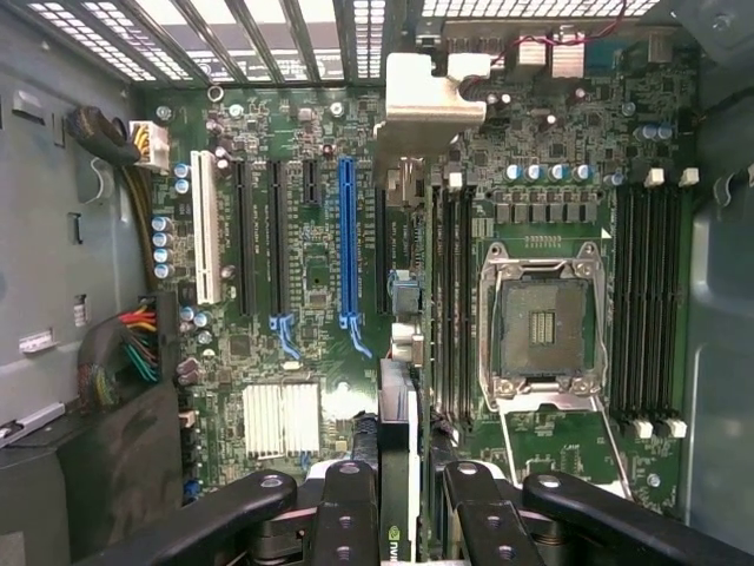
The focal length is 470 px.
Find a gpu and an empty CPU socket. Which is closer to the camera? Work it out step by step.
Gpu: pixel (398, 414), depth: about 13.6 cm
Empty CPU socket: pixel (543, 324), depth: about 28.0 cm
Compare the depths: 13.6 < 28.0
Closer: gpu
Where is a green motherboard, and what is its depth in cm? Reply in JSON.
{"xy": [295, 353], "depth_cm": 26.7}
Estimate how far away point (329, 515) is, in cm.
8.6
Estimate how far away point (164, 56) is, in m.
0.22
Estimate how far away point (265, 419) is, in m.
0.28
